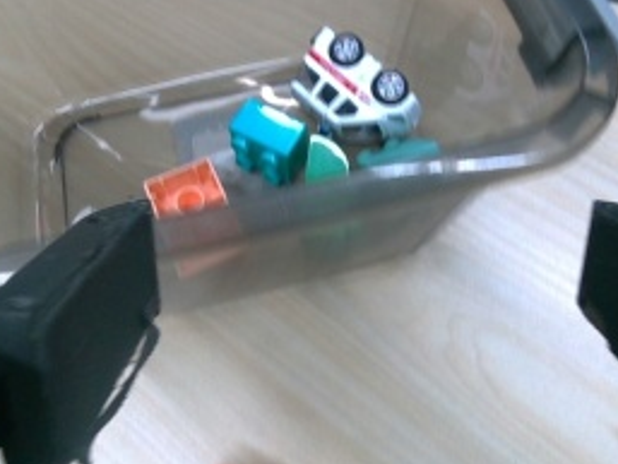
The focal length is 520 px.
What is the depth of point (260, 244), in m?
0.124
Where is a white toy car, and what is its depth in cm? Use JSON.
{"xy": [357, 97], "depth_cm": 24.5}
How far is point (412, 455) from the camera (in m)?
0.219
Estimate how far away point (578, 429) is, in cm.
22.5
